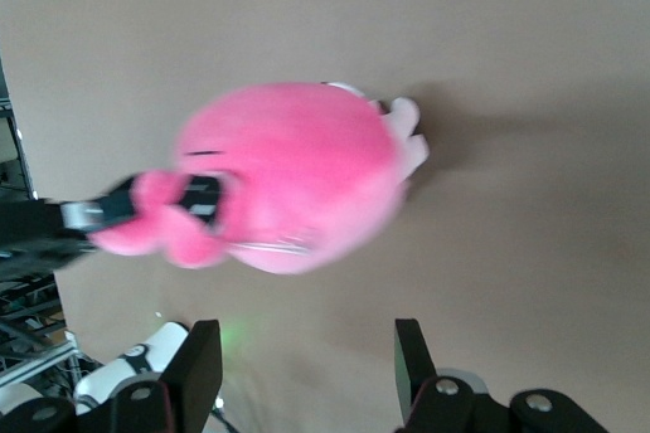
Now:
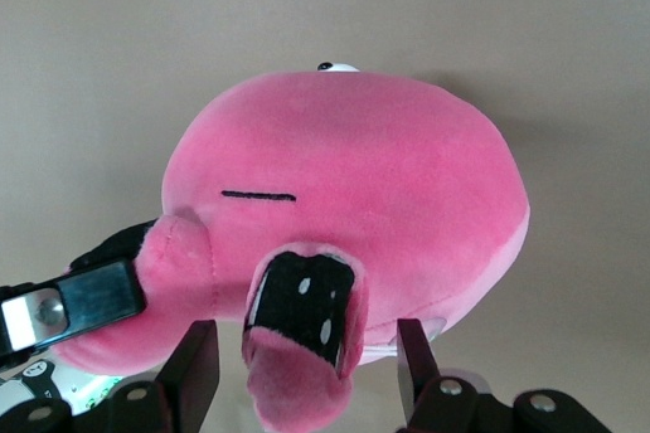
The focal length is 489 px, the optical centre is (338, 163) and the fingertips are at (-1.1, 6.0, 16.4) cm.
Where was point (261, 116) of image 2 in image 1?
[218, 110]
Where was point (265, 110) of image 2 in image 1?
[222, 106]
